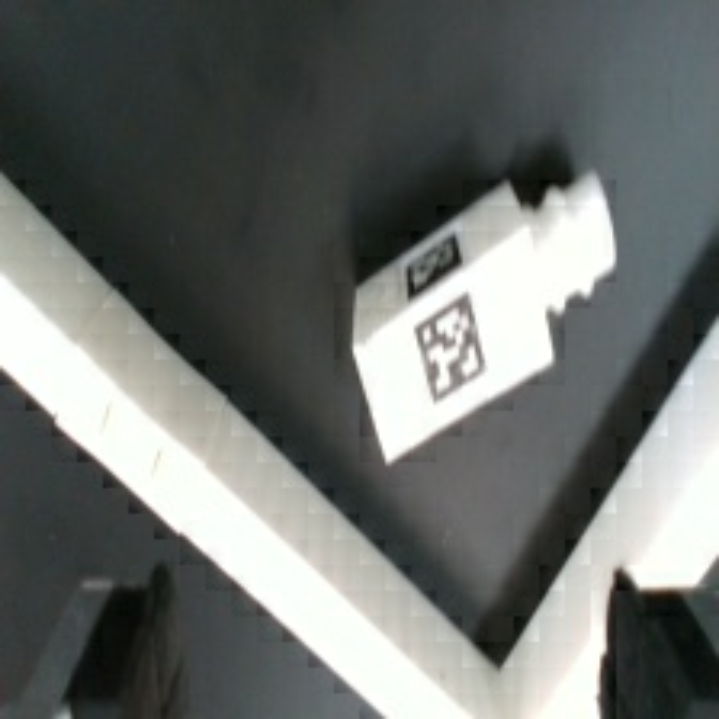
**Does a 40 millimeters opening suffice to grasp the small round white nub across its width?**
yes

